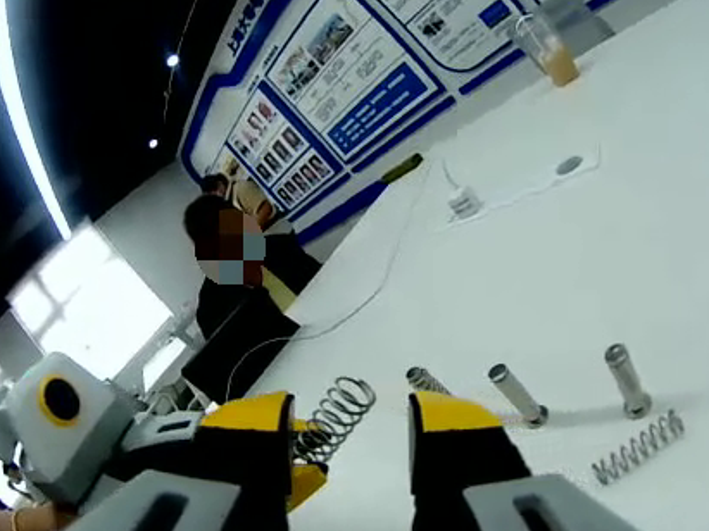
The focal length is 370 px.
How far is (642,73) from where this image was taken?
14.91 inches

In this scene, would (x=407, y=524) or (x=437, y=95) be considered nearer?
(x=407, y=524)

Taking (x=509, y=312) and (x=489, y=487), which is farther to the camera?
(x=509, y=312)

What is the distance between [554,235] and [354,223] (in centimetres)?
335.2

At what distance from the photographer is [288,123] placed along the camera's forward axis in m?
3.050

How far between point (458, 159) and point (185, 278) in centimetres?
444.3

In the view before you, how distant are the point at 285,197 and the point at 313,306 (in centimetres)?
330.6

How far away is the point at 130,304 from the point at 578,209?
4787 millimetres

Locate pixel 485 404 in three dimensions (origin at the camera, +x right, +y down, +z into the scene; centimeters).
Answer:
(9.7, 10.6, 24.5)

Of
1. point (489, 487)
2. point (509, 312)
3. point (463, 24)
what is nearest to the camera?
point (489, 487)

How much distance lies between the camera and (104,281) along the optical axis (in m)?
3.808

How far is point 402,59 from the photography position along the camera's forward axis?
2100 mm

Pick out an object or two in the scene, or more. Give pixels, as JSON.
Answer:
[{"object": "loose spring", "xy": [642, 447]}, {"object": "held spring", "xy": [337, 416]}]

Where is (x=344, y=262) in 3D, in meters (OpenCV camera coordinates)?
(-0.024, -0.006, 0.845)

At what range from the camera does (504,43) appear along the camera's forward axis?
1.690 m

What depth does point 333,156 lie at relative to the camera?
309.0cm

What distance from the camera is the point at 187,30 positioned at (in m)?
2.648

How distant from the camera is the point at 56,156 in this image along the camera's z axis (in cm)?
268.8
